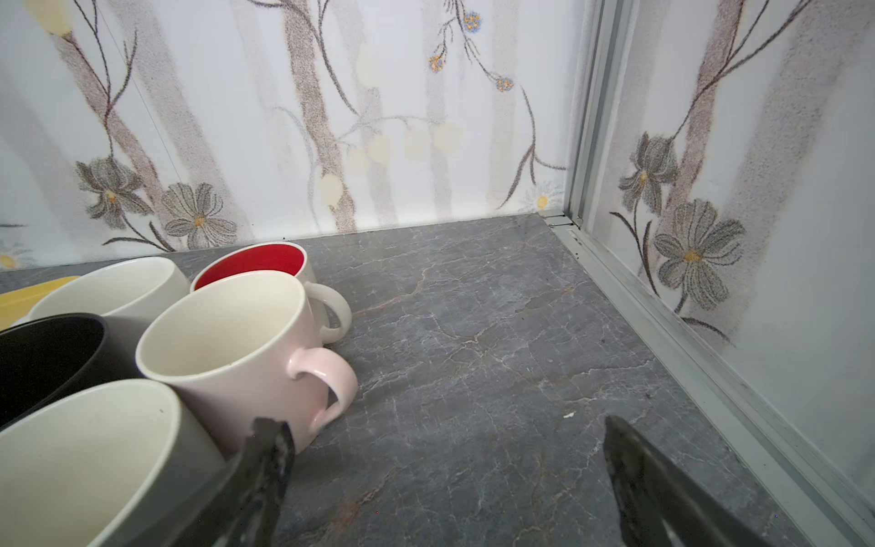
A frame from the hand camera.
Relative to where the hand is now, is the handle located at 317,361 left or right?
Left, no doubt.
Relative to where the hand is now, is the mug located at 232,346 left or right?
Left, no doubt.
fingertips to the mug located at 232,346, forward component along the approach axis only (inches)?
3.8 in.
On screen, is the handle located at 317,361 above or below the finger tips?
In the shot, the handle located at 317,361 is above the finger tips.
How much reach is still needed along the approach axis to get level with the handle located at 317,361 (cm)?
Still 5.9 cm.
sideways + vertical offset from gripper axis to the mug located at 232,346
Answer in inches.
To line the gripper up with the mug located at 232,346 in its own frame, it should move 5.4 in to the left and 1.9 in down.
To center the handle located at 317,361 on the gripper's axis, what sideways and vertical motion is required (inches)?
It's 2.6 in to the left and 1.0 in down in the gripper's frame.
